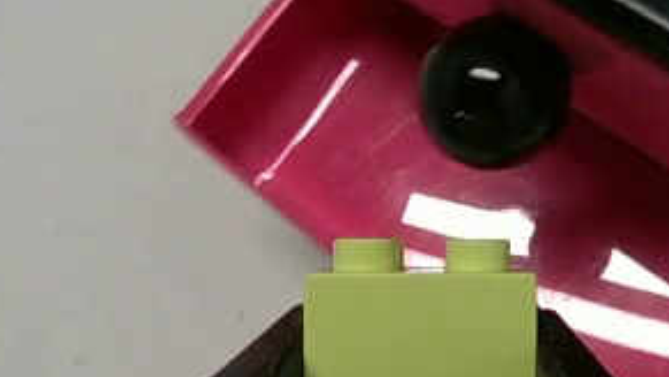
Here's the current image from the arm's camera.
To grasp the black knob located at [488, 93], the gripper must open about 2.9 centimetres.
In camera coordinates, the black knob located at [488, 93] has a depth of 17.0 centimetres.
